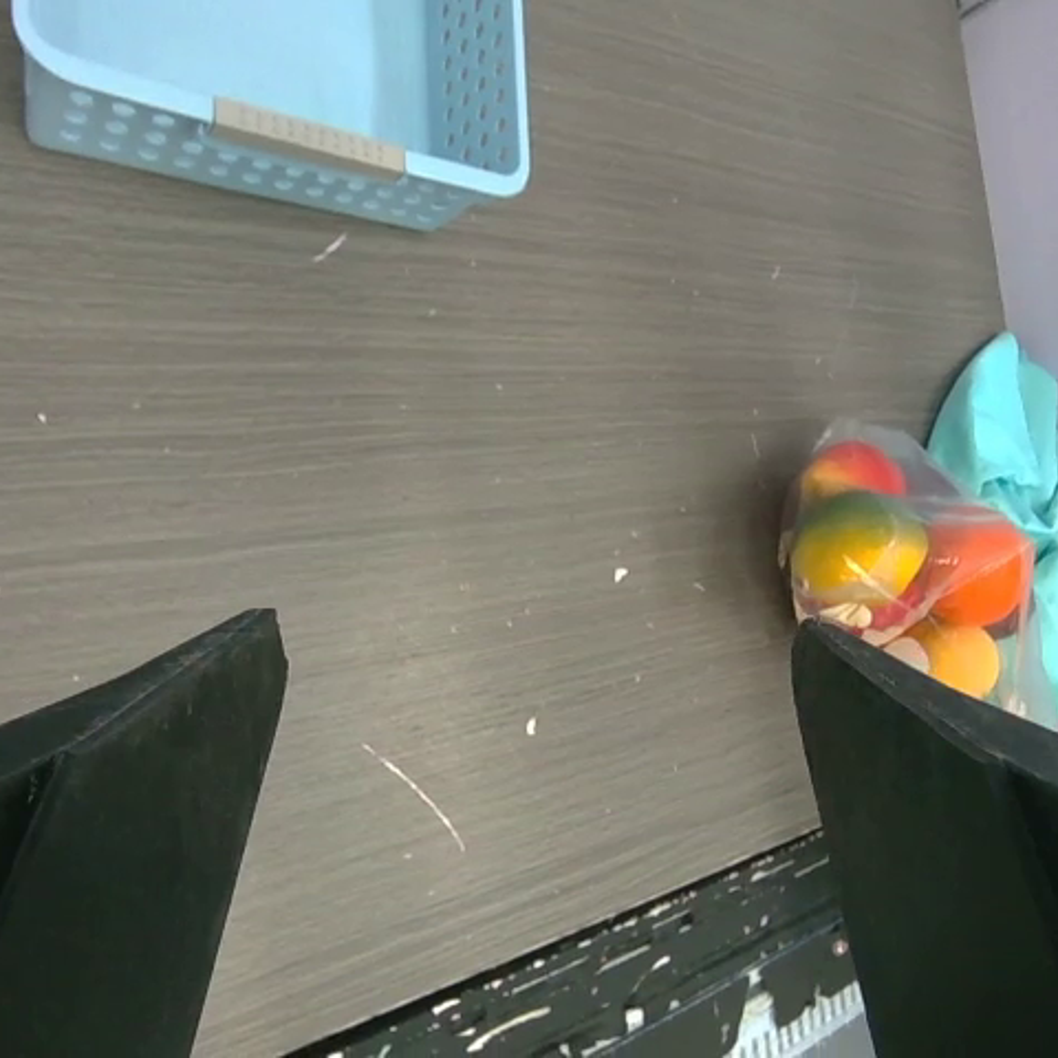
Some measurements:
Prompt: Which way, left or right, should the blue basket at <364, 109> be dragged across the image to reach the fruit at <860, 545>?
Response: Right

Prompt: Is a gripper opening of 1 inch too small to fit around the fruit at <860, 545>?
Response: Yes

Prompt: In the picture, does the path from the fruit at <860, 545> to the blue basket at <364, 109> go down or up?
Response: Up

